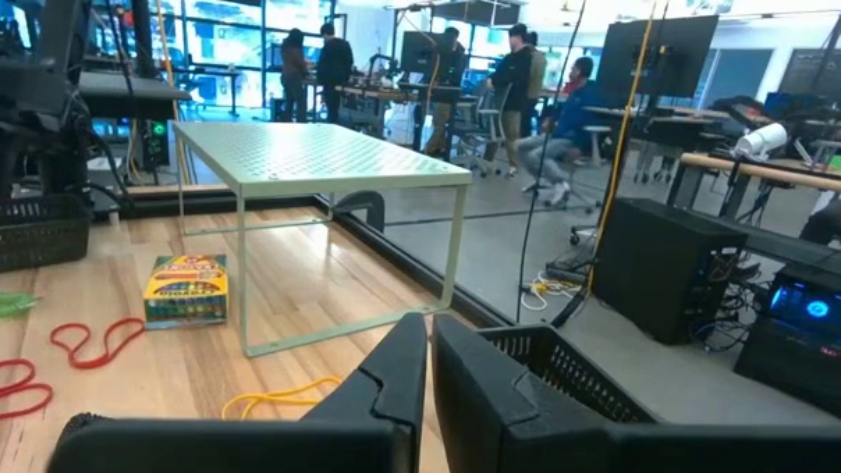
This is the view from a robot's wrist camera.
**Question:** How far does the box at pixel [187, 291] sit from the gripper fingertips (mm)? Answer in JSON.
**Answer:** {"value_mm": 382}

